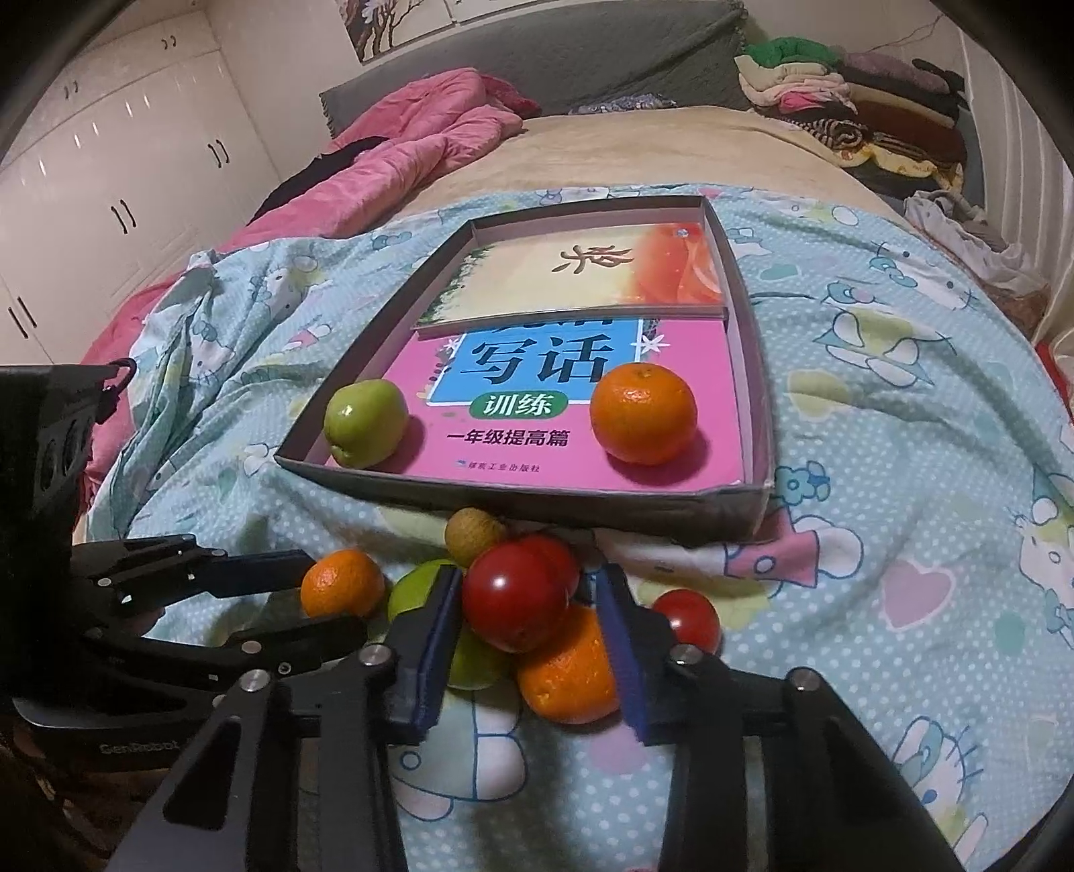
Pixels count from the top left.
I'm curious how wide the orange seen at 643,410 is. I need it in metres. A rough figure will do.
0.04m
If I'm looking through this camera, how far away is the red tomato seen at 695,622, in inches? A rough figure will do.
4in
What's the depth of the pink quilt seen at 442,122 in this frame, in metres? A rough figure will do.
1.04m
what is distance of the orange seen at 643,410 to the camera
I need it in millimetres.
140mm
